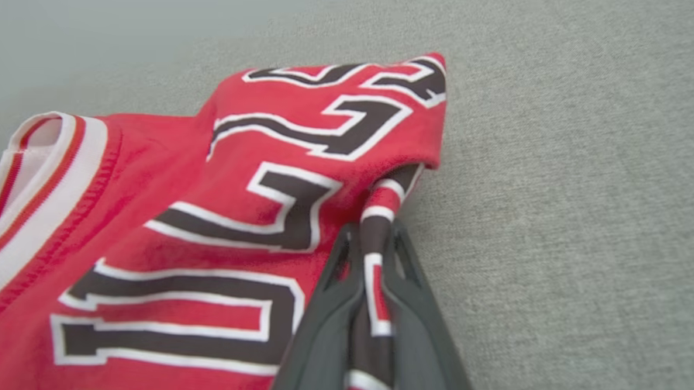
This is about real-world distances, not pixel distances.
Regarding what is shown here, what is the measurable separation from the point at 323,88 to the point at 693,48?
0.179 metres

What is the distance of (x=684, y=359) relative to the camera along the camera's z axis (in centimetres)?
9.5

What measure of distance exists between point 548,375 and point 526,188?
0.215ft

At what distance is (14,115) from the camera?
335 millimetres

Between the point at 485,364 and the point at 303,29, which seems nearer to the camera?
the point at 485,364

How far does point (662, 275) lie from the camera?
4.26 inches

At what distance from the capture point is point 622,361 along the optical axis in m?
0.098

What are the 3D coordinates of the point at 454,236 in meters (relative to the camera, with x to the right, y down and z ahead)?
(0.038, 0.015, 0.134)

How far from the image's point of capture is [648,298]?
0.106 metres

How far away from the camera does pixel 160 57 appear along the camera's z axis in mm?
333

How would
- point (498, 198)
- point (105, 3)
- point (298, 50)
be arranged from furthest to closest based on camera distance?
point (105, 3)
point (298, 50)
point (498, 198)

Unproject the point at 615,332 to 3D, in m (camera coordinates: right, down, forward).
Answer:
(0.076, 0.039, 0.103)

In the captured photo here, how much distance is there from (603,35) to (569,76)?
41 mm

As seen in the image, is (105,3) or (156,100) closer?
(156,100)

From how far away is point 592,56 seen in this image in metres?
0.177

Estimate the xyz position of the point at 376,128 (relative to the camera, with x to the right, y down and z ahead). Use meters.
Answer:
(0.008, -0.018, 0.103)

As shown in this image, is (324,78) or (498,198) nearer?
(324,78)

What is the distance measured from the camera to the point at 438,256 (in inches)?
5.14

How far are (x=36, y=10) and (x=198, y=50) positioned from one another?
0.527 meters

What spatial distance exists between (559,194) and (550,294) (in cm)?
4.0

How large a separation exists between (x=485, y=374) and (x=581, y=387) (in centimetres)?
2.5

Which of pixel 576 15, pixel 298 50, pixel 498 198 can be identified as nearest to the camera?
pixel 498 198

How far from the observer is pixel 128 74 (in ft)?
1.070
